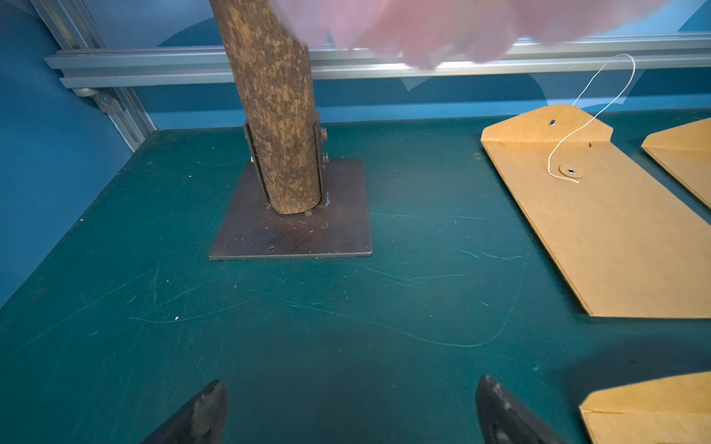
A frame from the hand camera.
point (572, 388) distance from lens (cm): 15.7
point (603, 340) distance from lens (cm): 17.4
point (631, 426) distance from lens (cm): 14.3
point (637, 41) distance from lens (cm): 30.8
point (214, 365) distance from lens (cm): 16.7
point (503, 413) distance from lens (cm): 7.5
